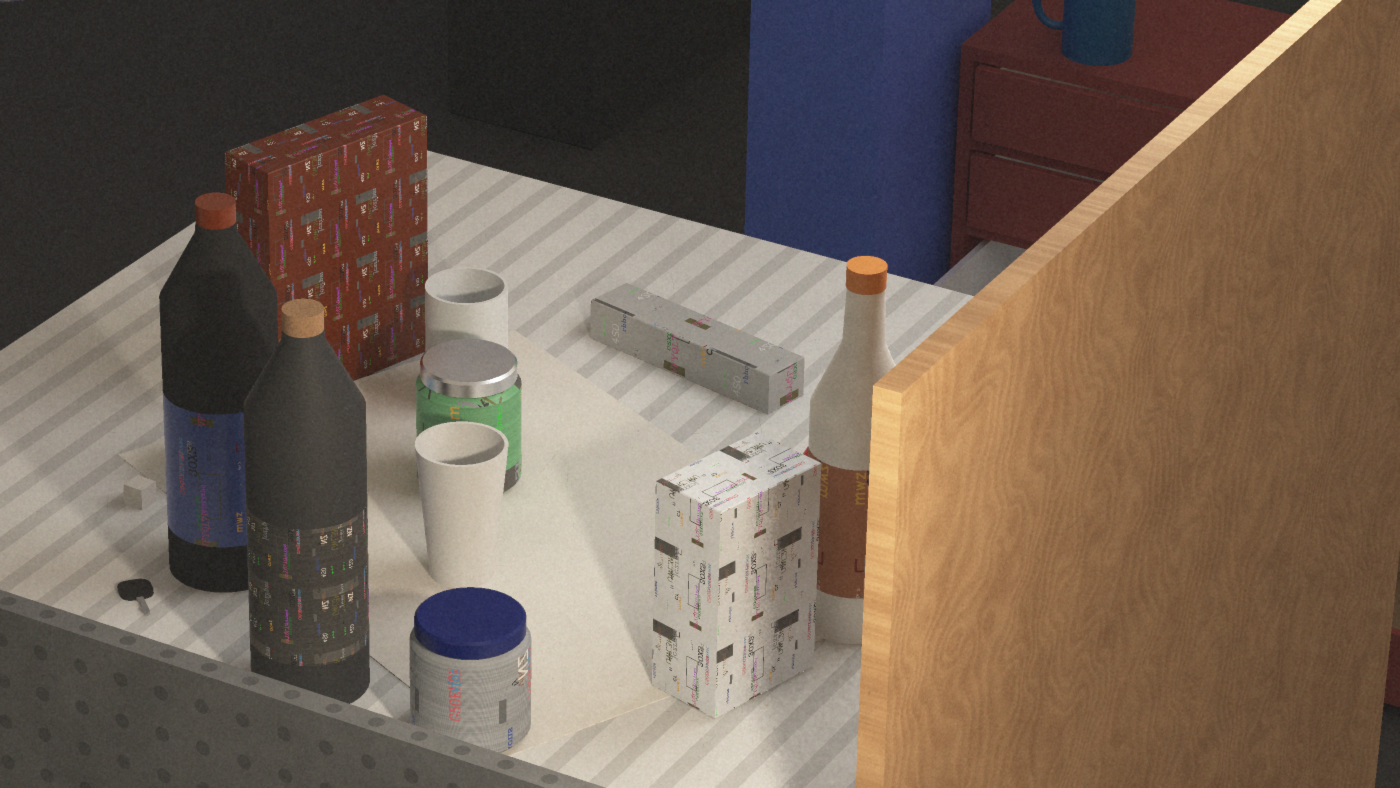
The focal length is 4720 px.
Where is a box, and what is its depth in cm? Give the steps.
Location: (697, 348)
Edges: (684, 378), (709, 317)
Size in pixels = √((709 − 684)² + (378 − 317)²) = 66 px
True size ≈ 5.6 cm
Depth = focal length × true size / size in pixels = 4720 × 5.6 / 66 = 400.5 cm
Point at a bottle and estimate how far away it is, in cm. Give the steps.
Location: (307, 514)
Edges: (246, 503), (366, 500)
Size in pixels = √((366 − 246)² + (503 − 500)²) = 120 px
True size ≈ 8.6 cm
Depth = focal length × true size / size in pixels = 4720 × 8.6 / 120 = 338.3 cm
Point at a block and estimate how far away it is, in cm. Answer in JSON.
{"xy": [140, 492], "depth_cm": 371.2}
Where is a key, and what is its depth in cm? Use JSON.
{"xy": [136, 592], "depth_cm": 360.3}
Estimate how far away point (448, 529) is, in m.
3.593
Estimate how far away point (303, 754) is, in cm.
312.9
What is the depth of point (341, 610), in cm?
343.2
